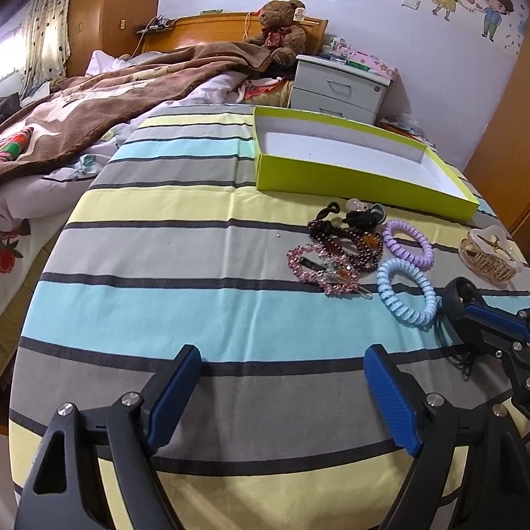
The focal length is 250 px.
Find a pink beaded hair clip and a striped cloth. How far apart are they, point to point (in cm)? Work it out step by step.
Pink beaded hair clip: pixel (338, 278), depth ~ 16.4 cm
Striped cloth: pixel (168, 255), depth ~ 15.3 cm
Difference in the image plane ~ 11.4 cm
Depth difference = 16.4 - 15.3 = 1.1 cm
Total distance = sqrt(difference in the image plane**2 + depth difference**2) = sqrt(11.4**2 + 1.1**2) = 11.5 cm
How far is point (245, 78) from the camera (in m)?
0.78
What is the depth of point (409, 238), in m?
0.21
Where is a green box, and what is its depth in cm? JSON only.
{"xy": [306, 151], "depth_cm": 26.1}
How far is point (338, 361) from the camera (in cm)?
13.2
